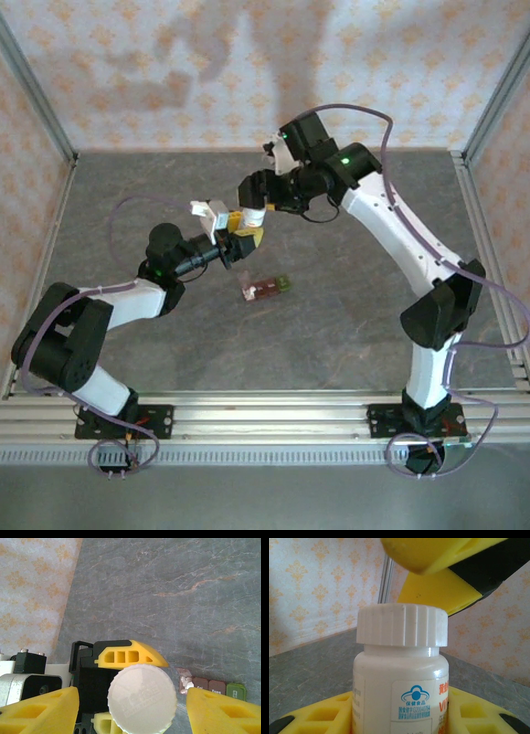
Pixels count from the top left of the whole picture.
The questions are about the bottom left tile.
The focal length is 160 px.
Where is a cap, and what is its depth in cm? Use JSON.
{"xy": [142, 698], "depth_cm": 9.2}
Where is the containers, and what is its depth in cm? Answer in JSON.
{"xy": [212, 687], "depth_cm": 29.1}
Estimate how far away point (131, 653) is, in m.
0.15
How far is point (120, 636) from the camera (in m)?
0.45
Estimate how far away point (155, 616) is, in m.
0.39
